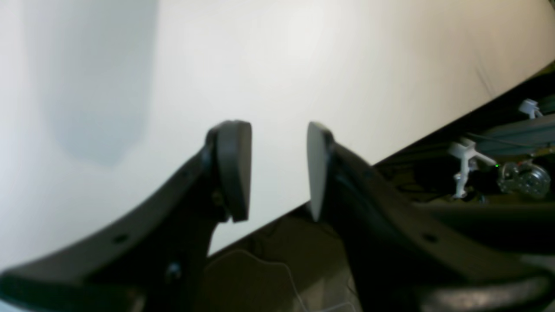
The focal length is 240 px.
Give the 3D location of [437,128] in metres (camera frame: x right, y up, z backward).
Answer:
(0.215, 0.037, -0.319)

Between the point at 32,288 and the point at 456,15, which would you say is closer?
the point at 32,288

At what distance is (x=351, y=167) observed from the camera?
8.2 cm

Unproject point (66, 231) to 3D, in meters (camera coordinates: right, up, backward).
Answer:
(-0.152, -0.054, -0.168)

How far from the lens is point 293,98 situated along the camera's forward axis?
0.246 m

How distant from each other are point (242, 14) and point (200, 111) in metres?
0.111

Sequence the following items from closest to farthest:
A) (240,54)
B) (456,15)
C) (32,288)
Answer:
(32,288) → (240,54) → (456,15)

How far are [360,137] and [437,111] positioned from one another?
0.470 feet

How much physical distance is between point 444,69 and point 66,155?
17.84 inches

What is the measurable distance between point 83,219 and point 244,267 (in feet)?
2.743

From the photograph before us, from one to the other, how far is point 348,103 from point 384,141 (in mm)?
63

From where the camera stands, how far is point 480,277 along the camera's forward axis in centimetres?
4.3

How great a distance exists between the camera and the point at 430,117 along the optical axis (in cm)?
31.7

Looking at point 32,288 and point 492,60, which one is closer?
point 32,288

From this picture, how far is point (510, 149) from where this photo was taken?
494mm

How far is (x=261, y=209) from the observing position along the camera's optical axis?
218mm

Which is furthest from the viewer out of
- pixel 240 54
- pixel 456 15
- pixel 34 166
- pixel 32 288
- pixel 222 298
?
pixel 222 298

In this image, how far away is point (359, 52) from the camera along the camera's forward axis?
0.287 m

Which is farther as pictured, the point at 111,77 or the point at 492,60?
the point at 492,60

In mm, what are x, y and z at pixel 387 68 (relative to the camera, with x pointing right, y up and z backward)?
(139, 112, -301)

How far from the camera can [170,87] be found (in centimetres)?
20.5

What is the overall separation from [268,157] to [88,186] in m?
0.144

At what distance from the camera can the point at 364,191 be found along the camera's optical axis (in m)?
0.073
